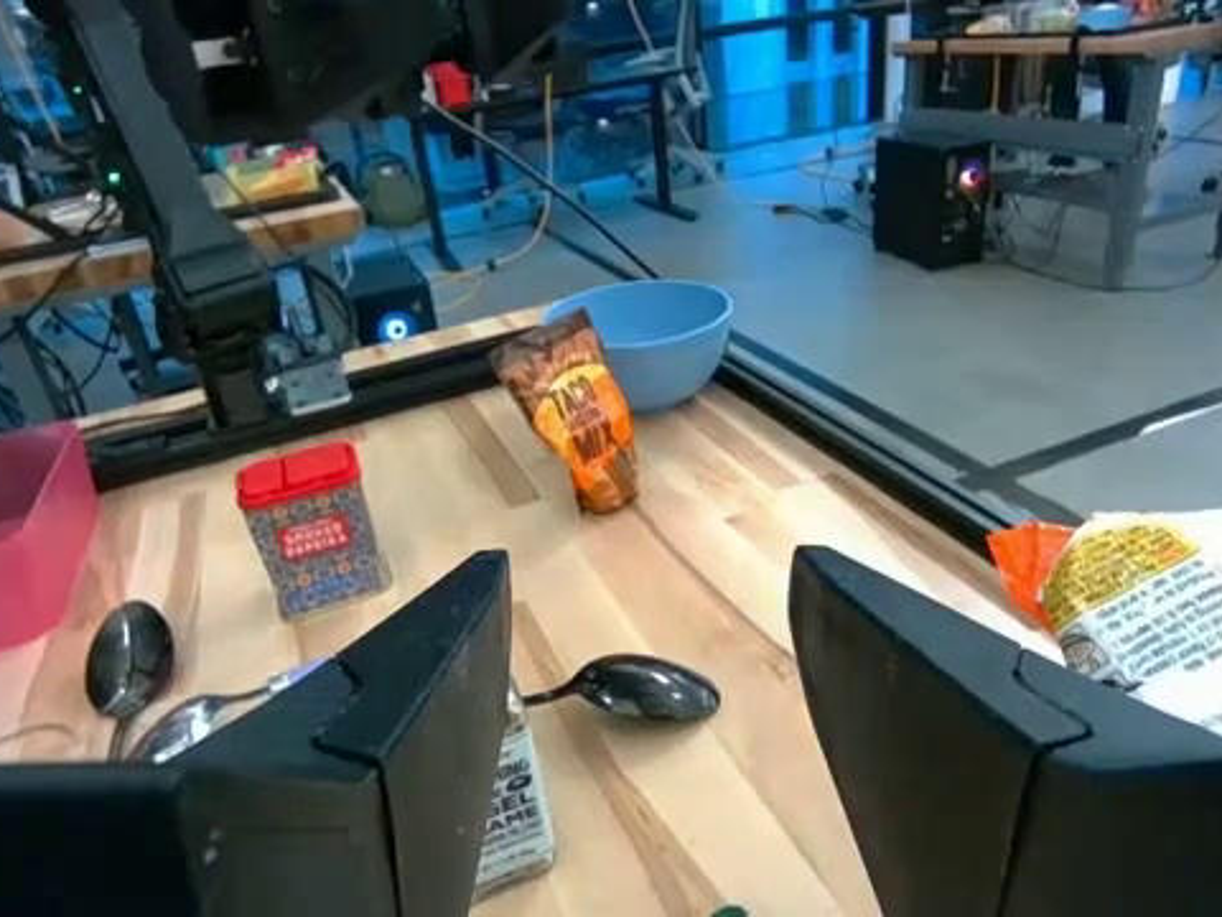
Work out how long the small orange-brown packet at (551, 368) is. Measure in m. 0.123
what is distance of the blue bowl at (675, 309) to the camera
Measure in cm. 69.1
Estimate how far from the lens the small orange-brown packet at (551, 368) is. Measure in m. 0.510
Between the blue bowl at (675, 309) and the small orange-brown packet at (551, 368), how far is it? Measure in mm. 215
